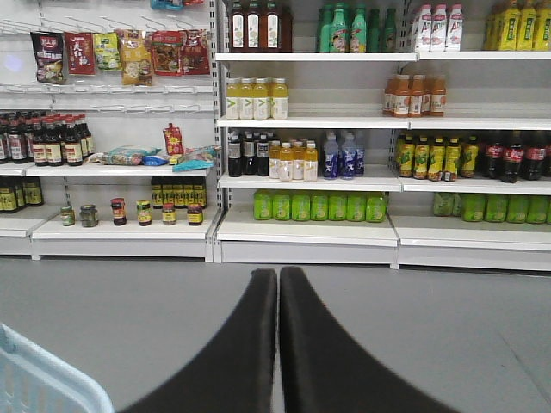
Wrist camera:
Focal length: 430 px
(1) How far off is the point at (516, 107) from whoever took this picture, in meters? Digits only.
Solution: 2.14
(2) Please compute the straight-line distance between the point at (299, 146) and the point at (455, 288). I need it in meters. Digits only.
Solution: 0.95
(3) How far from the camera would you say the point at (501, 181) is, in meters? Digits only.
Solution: 2.03
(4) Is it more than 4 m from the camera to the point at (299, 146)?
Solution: No
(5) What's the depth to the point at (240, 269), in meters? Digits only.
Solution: 2.07
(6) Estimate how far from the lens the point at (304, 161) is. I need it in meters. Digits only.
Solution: 2.01
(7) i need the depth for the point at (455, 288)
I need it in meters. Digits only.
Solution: 1.91
